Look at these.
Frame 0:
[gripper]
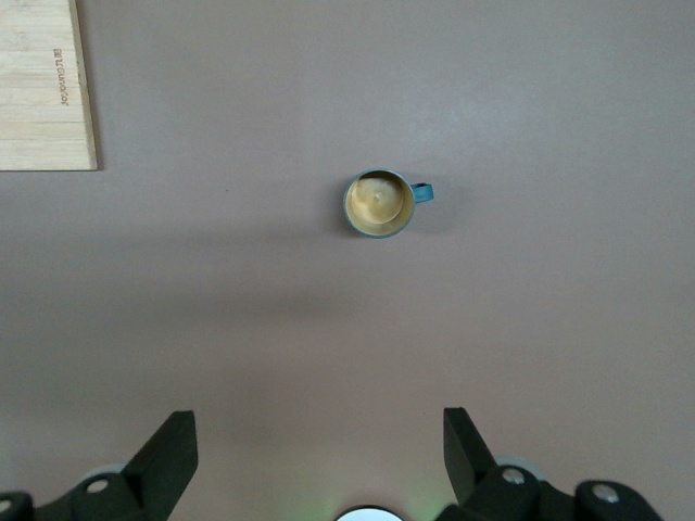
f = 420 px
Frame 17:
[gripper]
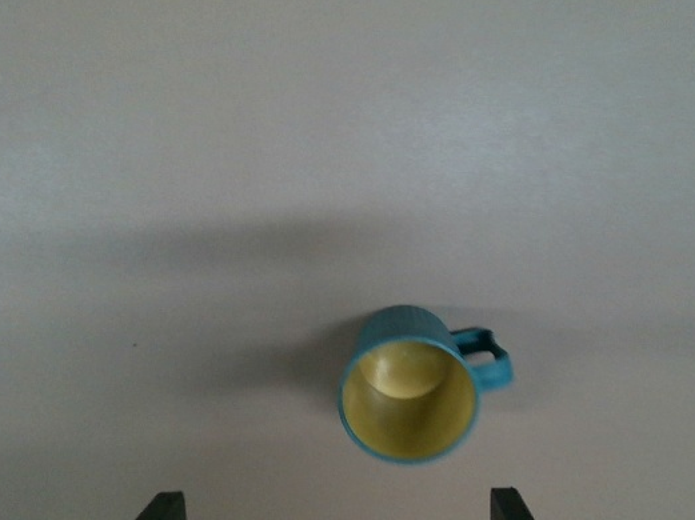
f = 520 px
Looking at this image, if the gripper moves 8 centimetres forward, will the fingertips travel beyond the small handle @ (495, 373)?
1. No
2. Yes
1.
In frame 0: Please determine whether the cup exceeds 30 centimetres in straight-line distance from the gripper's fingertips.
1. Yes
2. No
1.
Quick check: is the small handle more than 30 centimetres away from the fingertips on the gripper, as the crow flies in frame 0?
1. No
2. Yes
2.
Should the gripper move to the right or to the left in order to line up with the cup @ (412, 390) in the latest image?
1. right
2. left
1.
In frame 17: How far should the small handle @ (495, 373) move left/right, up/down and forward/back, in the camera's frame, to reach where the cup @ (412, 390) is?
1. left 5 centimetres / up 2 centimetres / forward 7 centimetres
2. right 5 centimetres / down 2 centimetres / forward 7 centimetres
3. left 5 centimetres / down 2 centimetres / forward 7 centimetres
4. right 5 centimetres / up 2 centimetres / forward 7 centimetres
3.
